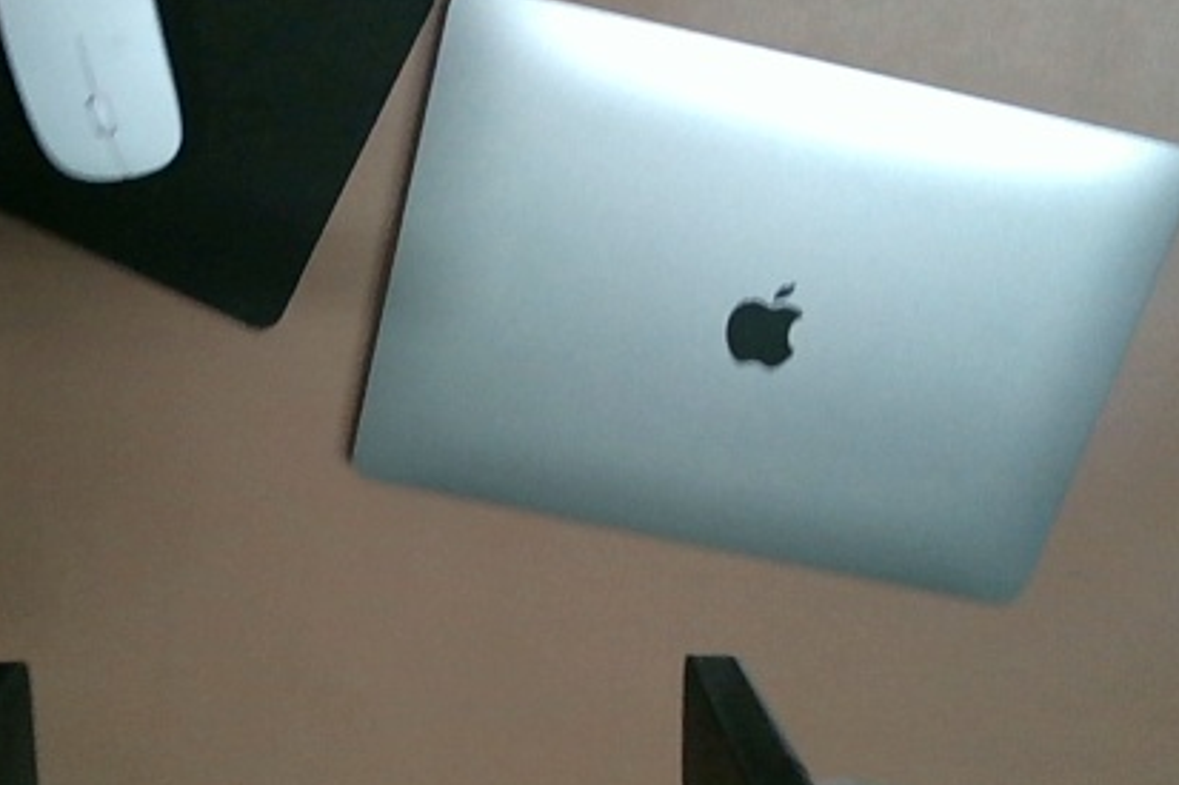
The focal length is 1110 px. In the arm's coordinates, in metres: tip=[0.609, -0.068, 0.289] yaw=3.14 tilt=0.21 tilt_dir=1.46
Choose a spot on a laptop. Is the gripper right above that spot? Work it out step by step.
Laptop: at (732, 295)
Spot straight below the gripper: (422, 204)
Error right in the picture ≈ 0.125 m
Error up in the picture ≈ -0.041 m
Picture right, in the arm's axes = (cos(yaw), sin(yaw)) = (cos(3.14), sin(3.14)) = (-1.000, 0.002)
Picture up, in the arm's axes = (-sin(yaw), cos(yaw)) = (-0.002, -1.000)
Move = error right · picture right + error up · picture up = 0.125 · (-1.000, 0.002) + (-0.041) · (-0.002, -1.000) = (-0.125, 0.041) m
Target = tip + move = (0.609, -0.068) + (-0.125, 0.041) = (0.484, -0.027) m
Distance to move = √((-0.125)² + 0.041²) = 0.132 m
Lined up (within 0.02 m)? 0.132 ≥ 0.02, so no
